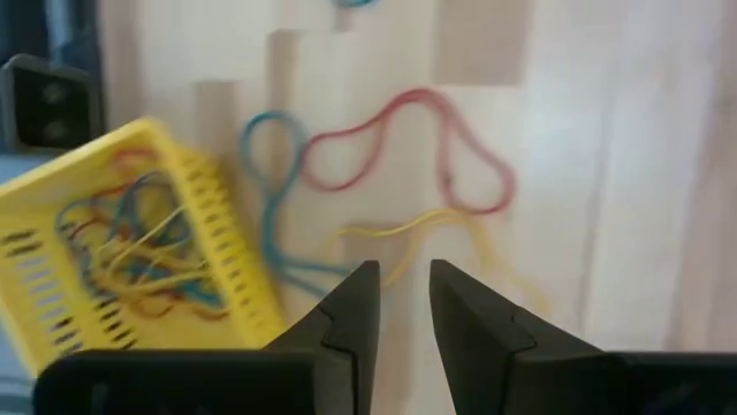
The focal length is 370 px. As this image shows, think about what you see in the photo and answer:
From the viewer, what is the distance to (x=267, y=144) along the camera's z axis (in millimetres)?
207

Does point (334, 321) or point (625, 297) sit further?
point (625, 297)

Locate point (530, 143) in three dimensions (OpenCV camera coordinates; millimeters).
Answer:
(83, -34, 192)

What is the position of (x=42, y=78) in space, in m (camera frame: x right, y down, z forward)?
(-0.157, -0.063, 0.177)

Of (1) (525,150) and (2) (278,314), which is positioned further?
(2) (278,314)

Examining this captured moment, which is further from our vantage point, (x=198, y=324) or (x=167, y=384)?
(x=198, y=324)

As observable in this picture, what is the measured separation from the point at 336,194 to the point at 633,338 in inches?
7.07

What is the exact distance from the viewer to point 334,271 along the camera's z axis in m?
0.213

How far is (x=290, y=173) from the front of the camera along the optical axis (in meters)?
0.207

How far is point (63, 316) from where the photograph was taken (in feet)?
0.632

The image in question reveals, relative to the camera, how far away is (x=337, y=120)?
20.1 cm

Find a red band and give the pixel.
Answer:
[416, 96]

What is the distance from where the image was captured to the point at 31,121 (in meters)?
0.173

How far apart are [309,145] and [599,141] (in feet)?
0.494

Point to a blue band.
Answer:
(271, 173)

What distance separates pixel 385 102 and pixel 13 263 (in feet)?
0.657

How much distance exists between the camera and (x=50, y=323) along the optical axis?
0.610ft

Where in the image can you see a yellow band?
(396,231)

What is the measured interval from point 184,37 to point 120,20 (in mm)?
39

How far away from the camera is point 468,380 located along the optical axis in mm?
76
